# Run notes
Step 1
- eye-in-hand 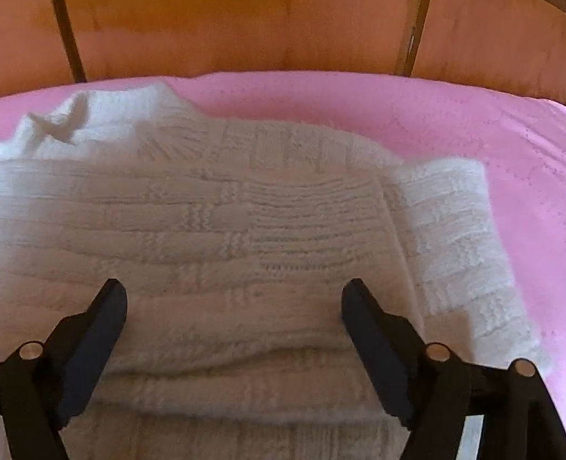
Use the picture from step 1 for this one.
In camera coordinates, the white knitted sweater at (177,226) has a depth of 149 mm.
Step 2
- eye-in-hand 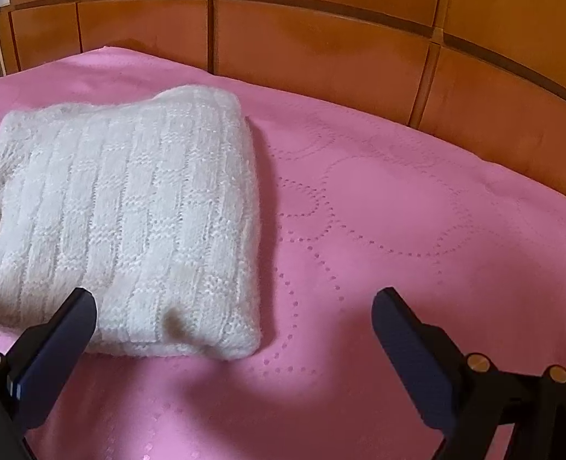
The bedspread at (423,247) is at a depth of 291 mm.
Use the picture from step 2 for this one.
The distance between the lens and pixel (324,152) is 384 mm.
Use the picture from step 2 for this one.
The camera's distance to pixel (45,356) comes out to 68 mm.
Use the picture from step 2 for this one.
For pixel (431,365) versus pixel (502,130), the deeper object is pixel (502,130).
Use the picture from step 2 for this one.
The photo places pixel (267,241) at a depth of 271 mm.
